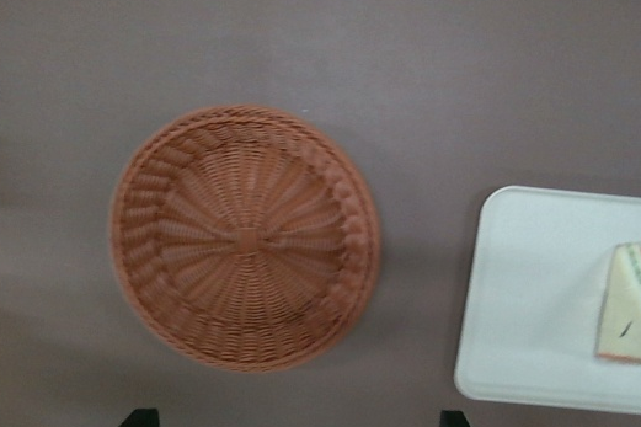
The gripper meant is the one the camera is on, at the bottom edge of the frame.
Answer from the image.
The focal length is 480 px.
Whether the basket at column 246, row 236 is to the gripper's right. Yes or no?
No
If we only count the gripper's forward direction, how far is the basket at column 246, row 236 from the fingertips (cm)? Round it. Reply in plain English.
The basket at column 246, row 236 lies ahead of the gripper tips, along the gripper axis, by 40 centimeters.
